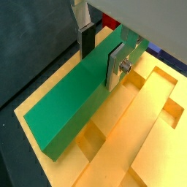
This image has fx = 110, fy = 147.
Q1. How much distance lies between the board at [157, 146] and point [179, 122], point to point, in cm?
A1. approx. 4.4 centimetres

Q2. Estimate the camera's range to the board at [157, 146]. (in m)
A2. approx. 0.147 metres

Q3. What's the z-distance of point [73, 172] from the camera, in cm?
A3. approx. 14.1 centimetres

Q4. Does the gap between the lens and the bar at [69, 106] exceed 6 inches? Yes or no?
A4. no

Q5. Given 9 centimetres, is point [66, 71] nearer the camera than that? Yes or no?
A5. no

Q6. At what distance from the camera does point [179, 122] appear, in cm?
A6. approx. 15.8 centimetres

